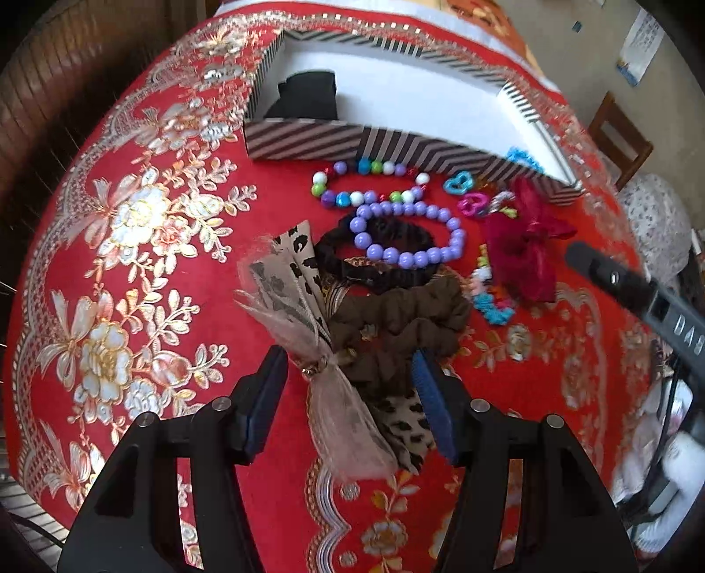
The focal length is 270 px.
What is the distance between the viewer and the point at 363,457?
0.10m

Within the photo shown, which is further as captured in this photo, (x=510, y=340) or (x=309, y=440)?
(x=510, y=340)

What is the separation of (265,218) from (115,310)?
0.382 feet

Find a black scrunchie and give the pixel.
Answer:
(348, 265)

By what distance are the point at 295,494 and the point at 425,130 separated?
0.29 metres

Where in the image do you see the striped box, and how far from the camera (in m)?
(397, 146), 0.166 m

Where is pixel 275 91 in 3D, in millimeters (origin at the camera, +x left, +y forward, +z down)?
(69, 198, -185)

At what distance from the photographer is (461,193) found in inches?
7.27

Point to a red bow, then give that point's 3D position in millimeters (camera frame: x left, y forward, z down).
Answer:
(525, 243), at (-123, 160, -32)

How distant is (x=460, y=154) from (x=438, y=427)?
180 millimetres

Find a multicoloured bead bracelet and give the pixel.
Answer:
(366,185)

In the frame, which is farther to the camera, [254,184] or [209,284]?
[254,184]

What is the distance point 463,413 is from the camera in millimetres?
74

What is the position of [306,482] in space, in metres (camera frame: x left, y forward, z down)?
(0.022, 0.115, 0.101)

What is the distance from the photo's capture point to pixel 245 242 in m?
0.15

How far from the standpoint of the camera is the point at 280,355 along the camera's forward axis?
10.7 cm

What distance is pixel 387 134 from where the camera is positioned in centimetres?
15.6

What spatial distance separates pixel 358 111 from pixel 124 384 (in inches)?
10.85

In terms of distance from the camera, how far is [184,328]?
0.13 m

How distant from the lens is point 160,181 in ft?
0.51

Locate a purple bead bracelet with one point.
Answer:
[410,238]

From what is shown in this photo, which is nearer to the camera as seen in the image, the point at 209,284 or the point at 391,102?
the point at 209,284
